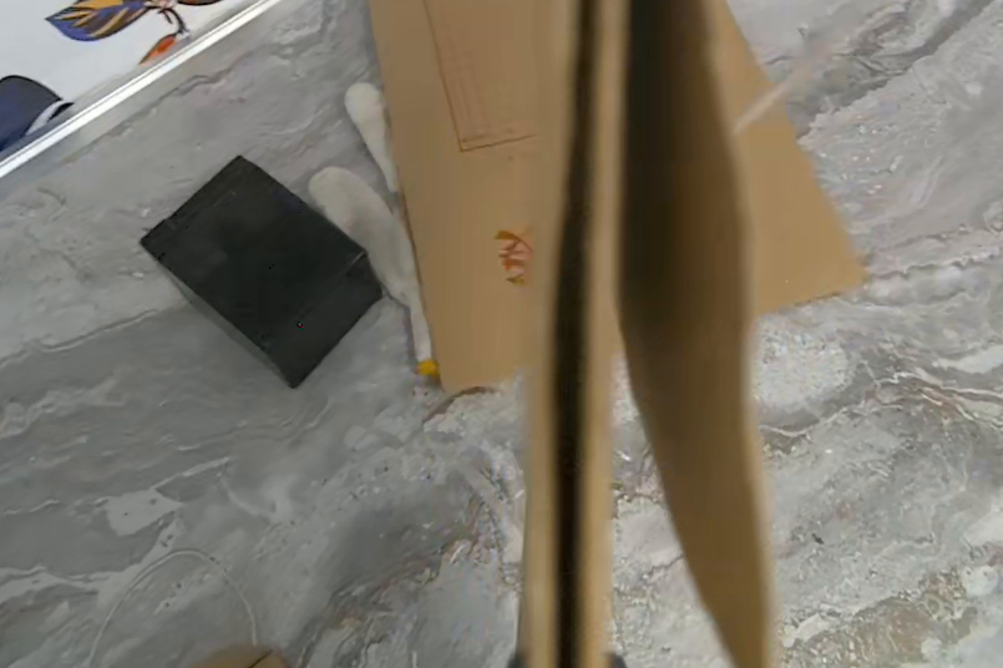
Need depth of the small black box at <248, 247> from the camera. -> 0.436 meters
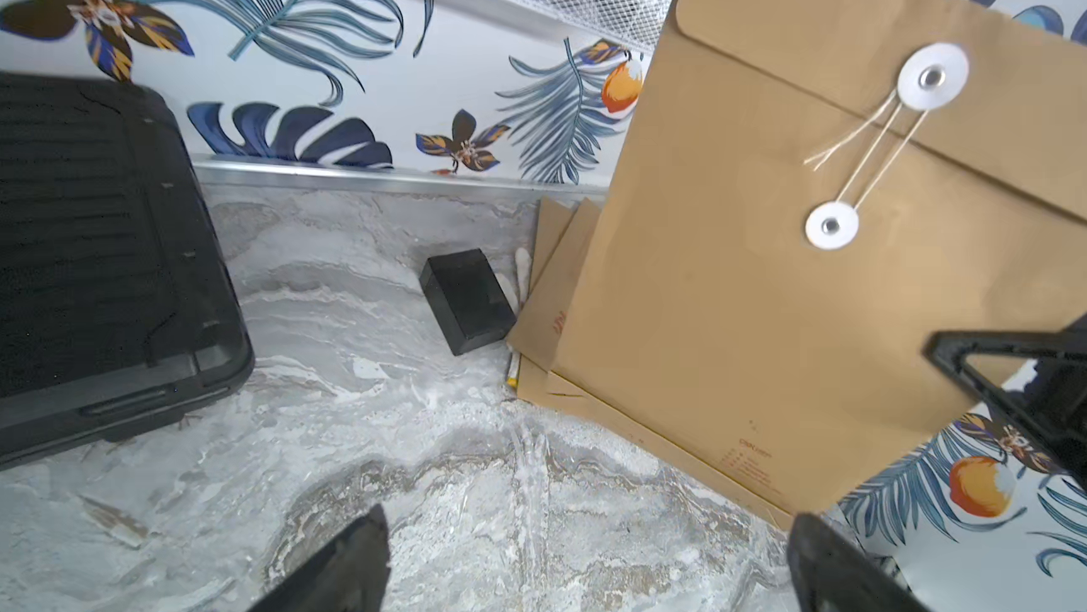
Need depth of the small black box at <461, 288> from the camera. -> 0.478 meters
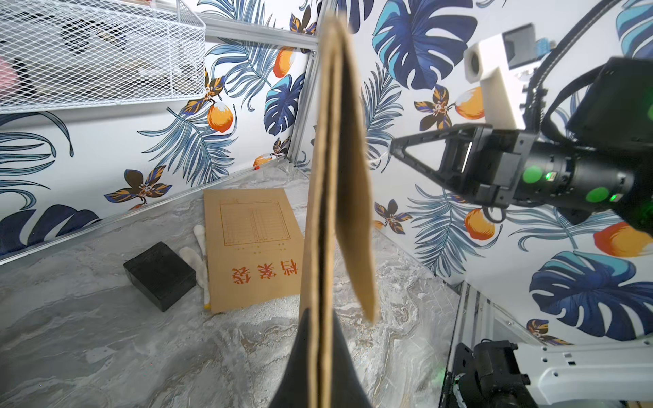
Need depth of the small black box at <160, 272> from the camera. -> 0.418 meters
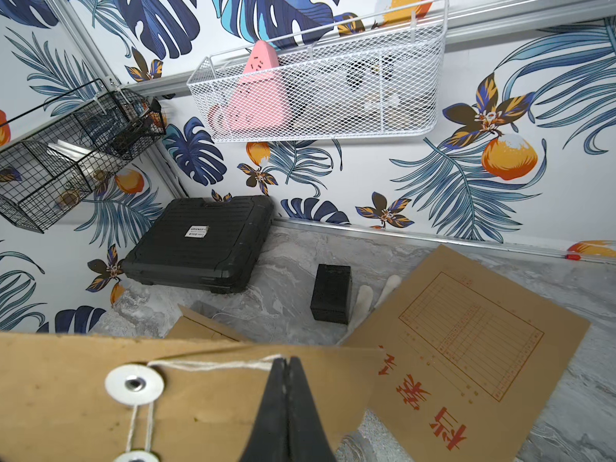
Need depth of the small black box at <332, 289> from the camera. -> 0.524 meters
